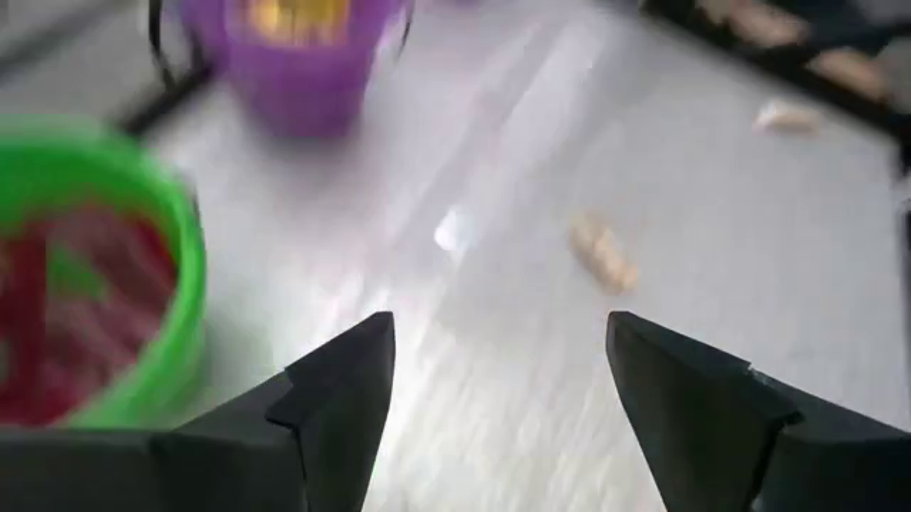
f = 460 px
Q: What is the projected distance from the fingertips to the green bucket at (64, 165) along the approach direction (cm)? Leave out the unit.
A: 14.2
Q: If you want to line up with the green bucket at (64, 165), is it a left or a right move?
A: left
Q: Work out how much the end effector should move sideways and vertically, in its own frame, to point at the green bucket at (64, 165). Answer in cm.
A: left: 21.5, up: 2.1
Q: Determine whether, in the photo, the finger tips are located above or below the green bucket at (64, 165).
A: below
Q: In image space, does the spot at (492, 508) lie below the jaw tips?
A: yes
